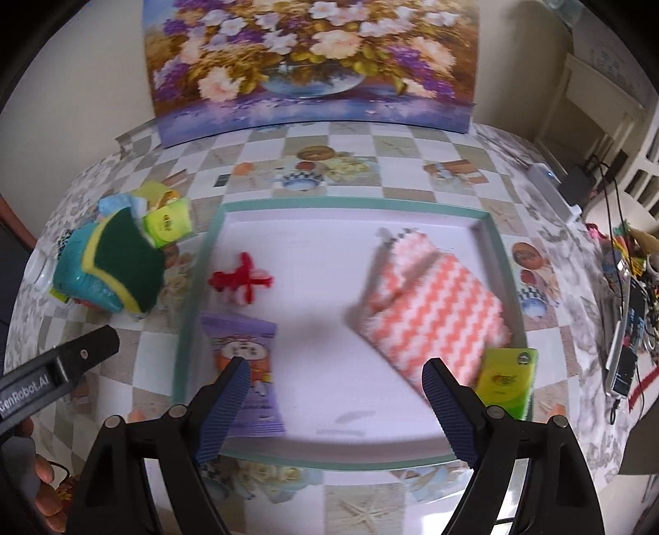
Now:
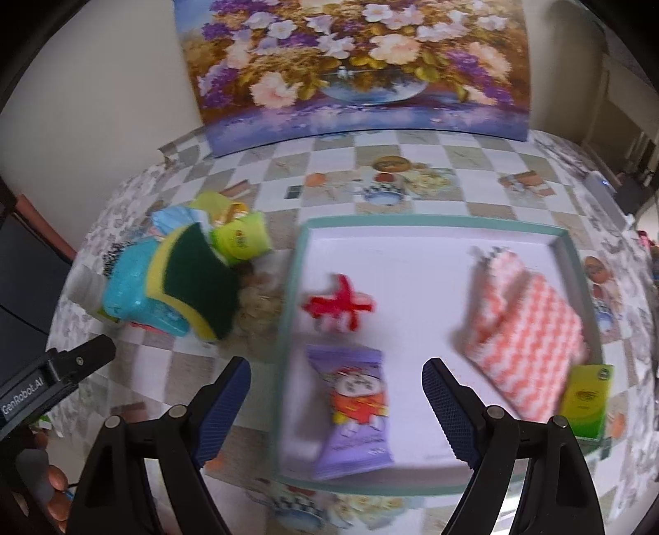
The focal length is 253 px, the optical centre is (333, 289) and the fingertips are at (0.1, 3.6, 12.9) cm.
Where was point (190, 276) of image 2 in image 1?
[119, 256]
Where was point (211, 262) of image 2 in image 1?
[140, 244]
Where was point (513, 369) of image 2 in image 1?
[406, 345]
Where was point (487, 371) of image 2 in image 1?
[379, 347]
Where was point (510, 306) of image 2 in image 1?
[408, 283]
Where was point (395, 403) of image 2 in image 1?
[284, 372]
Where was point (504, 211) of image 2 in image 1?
[424, 196]
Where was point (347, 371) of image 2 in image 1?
[236, 338]
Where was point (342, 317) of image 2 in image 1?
[239, 290]
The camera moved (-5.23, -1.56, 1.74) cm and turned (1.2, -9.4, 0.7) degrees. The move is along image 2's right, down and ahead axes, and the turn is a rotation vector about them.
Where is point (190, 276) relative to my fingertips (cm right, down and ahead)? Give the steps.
Match in image 1: (119, 256)
Lens distortion: too large to triangulate
Depth ≈ 18.0 cm
Right of the camera ≈ -11.5 cm
Down from the camera ≈ -1.1 cm
From the fingertips = (right, down, depth) - fingertips = (-11.5, -1.1, 18.0) - (0.1, 3.6, 12.9) = (-11.6, -4.7, 5.1) cm
Between the fingers? no
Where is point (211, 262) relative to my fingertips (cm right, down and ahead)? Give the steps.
Match in image 1: (140, 244)
Lens distortion: too large to triangulate
Depth ≈ 20.9 cm
Right of the camera ≈ -11.0 cm
Down from the camera ≈ -2.4 cm
From the fingertips = (right, down, depth) - fingertips = (-11.0, -2.4, 20.9) - (0.1, 3.6, 12.9) = (-11.1, -6.0, 8.0) cm
Between the fingers? no
